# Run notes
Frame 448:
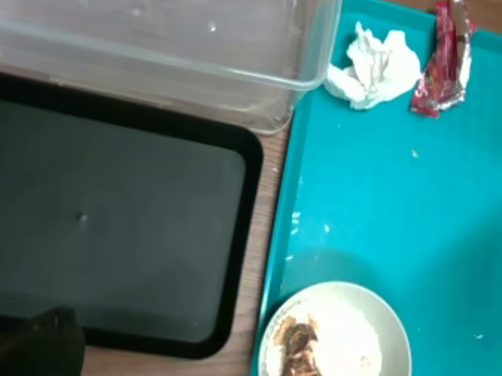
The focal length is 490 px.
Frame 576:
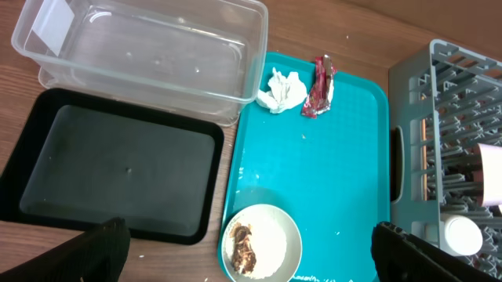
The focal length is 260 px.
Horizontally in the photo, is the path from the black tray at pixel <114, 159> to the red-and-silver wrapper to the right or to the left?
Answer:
right
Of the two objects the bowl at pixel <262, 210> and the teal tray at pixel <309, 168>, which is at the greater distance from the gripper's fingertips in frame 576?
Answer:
teal tray
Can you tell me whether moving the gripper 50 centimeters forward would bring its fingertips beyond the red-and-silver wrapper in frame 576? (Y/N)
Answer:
Y
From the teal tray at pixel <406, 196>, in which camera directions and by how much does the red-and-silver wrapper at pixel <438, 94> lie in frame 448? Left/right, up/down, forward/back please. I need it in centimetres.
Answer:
right by 3.6 / up by 10.1 / forward by 1.8
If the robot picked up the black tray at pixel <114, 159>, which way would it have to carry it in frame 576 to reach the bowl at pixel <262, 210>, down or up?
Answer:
down
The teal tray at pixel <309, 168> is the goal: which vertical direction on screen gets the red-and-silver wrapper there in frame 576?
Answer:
down
